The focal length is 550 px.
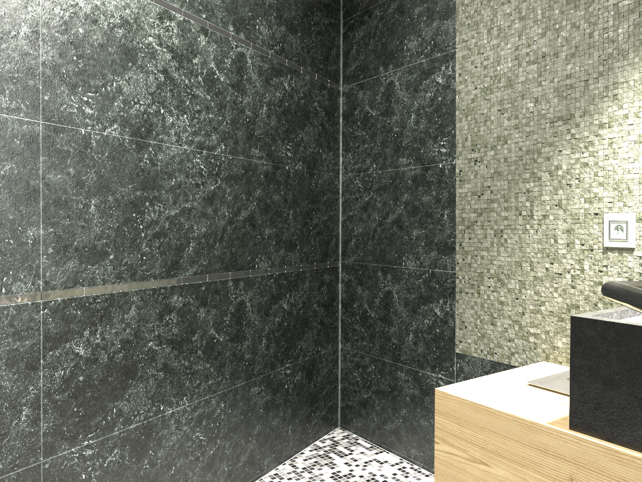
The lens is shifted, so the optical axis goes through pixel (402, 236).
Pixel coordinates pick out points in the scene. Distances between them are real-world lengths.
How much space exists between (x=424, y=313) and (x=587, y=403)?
1.48 m

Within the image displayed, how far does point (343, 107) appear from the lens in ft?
11.5

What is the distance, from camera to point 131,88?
2.07 meters

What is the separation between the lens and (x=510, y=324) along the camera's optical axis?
249 cm

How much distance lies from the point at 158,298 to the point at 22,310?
1.74ft

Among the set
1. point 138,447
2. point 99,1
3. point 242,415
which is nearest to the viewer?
point 99,1

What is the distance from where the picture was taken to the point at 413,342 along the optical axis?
9.83 feet

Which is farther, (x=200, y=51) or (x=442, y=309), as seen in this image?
(x=442, y=309)

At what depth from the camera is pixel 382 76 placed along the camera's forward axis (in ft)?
10.5

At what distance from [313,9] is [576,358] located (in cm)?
258

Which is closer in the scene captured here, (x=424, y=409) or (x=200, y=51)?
(x=200, y=51)

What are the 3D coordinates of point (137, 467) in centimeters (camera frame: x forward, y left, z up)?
(212, 103, -89)

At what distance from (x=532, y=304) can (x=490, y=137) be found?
0.80m

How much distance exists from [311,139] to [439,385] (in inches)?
61.7

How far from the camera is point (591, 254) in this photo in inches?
85.6

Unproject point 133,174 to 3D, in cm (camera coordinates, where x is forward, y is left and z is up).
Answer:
(209, 103, 24)

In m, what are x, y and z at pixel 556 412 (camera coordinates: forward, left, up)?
(1.69, -0.47, -0.54)

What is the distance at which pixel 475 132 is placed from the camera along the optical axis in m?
2.64

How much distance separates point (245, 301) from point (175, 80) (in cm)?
107

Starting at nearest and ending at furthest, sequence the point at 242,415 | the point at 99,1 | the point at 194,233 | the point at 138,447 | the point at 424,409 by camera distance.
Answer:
the point at 99,1 → the point at 138,447 → the point at 194,233 → the point at 242,415 → the point at 424,409

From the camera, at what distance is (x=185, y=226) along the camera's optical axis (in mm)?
2326

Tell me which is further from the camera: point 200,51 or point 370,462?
point 370,462

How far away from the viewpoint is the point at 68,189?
1.85 metres
